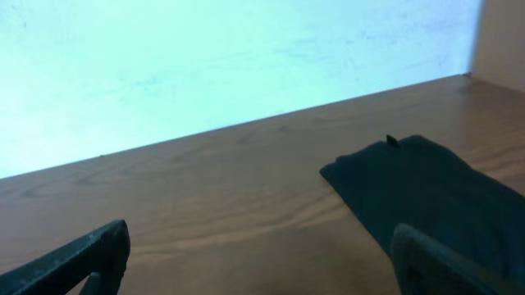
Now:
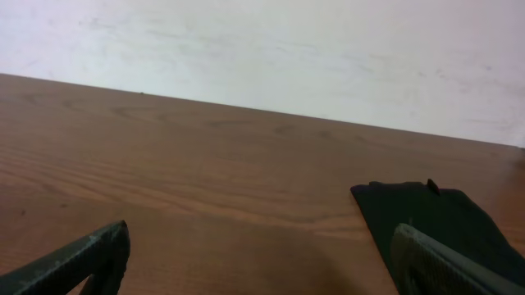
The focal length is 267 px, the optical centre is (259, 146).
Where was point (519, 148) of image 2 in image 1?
[462, 75]
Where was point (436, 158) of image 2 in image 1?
[392, 112]
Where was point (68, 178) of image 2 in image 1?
hidden
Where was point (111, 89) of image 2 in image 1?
[70, 163]
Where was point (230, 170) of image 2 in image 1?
[203, 197]
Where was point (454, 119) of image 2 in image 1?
[396, 70]
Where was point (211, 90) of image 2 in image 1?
[166, 128]
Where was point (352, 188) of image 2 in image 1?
[321, 171]
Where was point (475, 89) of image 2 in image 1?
[402, 38]
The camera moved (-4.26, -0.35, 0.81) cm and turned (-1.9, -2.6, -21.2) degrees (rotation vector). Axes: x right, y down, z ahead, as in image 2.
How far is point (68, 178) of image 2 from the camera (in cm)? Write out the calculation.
In image 1: hidden, so can't triangulate
Depth ≈ 35.5 cm
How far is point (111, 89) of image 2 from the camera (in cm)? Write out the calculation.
In image 1: (70, 163)
Lens distortion: small
Without the rotation = (70, 163) rotated by (1.9, 2.6, 21.2) degrees = (95, 89)
Disparity in x = 95 - 111 = -16 px
Pixels from centre = 95 - 259 = -164 px
Depth = (focal length × move right - pixels from centre × move ahead) / disparity = (267 × (-4.26) - (-164) × 0.81) / (-16) = (-1137.42 - (-132.84)) / (-16) = -1004.58 / (-16) = 62.8 cm
